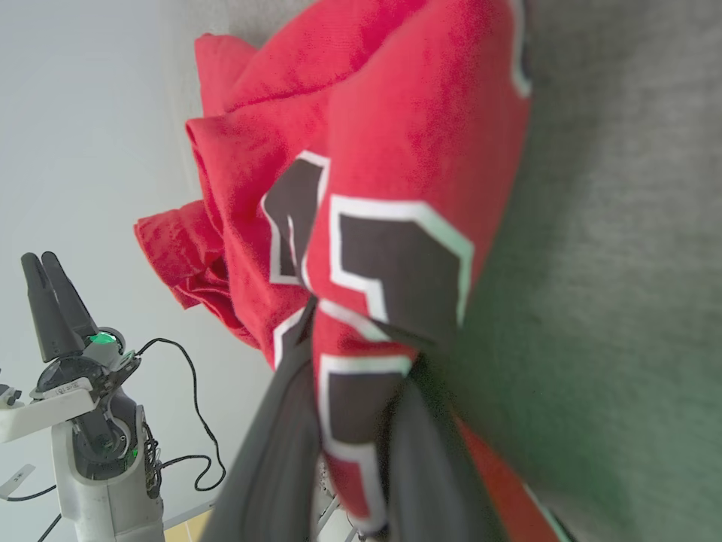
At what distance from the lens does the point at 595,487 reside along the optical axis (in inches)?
3.66

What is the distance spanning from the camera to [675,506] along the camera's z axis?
7.7cm

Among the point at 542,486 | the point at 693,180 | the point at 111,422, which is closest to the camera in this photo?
the point at 693,180

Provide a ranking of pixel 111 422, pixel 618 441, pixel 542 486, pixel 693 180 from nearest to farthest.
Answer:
pixel 693 180, pixel 618 441, pixel 542 486, pixel 111 422

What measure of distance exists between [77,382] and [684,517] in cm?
33.7

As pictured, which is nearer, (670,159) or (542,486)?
(670,159)

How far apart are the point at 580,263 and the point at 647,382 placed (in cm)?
2.7

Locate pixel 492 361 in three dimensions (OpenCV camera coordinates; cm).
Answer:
(3.8, 2.6, 10.9)

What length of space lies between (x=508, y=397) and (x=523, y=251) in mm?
46

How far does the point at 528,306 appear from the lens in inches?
3.65

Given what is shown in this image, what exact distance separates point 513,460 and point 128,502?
0.37m

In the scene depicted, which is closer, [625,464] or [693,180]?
[693,180]

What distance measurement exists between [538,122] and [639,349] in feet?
0.16

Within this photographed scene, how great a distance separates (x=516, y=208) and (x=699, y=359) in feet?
0.14

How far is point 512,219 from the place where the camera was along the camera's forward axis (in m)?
0.09

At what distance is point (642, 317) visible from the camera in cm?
7.1

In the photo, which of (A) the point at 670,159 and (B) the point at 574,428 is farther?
(B) the point at 574,428

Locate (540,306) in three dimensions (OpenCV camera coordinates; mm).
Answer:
(43, 9, 90)

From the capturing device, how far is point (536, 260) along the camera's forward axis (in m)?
0.09

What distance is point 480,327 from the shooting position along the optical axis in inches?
4.28

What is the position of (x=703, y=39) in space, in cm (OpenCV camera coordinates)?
(4.9, -3.3, 5.1)

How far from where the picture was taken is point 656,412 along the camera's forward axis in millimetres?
75

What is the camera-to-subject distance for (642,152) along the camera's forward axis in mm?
62
